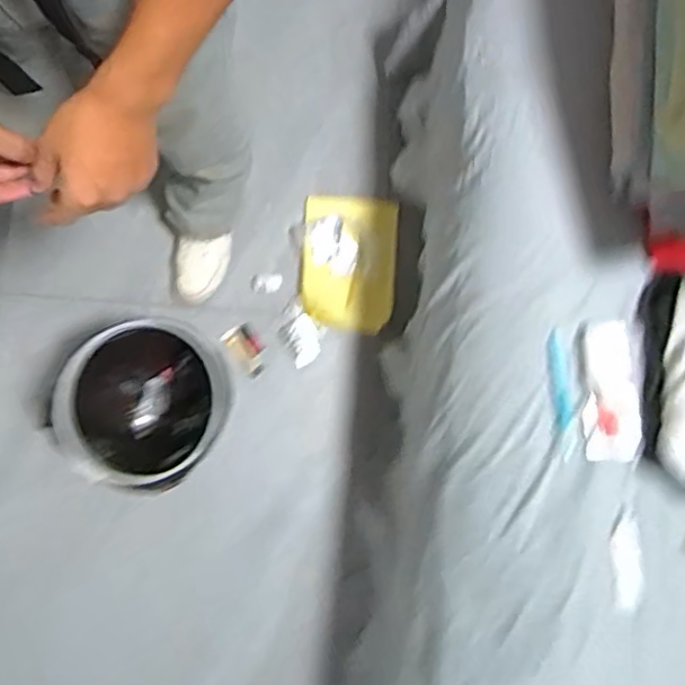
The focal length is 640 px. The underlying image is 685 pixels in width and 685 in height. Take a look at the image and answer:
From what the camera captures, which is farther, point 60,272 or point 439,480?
point 60,272

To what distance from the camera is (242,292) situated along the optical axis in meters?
1.281

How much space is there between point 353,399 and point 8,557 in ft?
2.507

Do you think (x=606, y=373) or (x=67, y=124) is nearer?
(x=67, y=124)

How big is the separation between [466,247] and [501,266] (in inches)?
2.37

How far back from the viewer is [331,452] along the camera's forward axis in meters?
1.275

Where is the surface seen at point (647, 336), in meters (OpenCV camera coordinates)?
(0.377, -0.011, 0.809)

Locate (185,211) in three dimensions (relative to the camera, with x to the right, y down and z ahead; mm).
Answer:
(-284, -238, 1118)

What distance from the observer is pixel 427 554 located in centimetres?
91.7

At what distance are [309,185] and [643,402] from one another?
76.1 centimetres

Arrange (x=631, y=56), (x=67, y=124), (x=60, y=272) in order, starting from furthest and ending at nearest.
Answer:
(x=60, y=272)
(x=631, y=56)
(x=67, y=124)

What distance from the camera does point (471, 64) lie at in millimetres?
917

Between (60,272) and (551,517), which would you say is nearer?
(551,517)

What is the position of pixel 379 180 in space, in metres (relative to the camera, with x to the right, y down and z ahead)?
(0.077, -0.341, 1.307)

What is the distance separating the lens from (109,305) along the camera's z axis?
49.87 inches

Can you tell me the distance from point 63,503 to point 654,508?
44.04 inches

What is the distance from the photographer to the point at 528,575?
2.699ft

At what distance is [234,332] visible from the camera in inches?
50.49

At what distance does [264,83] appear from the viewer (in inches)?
50.81

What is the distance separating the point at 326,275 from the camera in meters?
1.281

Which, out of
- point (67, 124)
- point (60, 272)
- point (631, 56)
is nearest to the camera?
point (67, 124)

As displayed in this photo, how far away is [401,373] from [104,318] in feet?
1.960

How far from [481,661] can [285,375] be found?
0.628 m
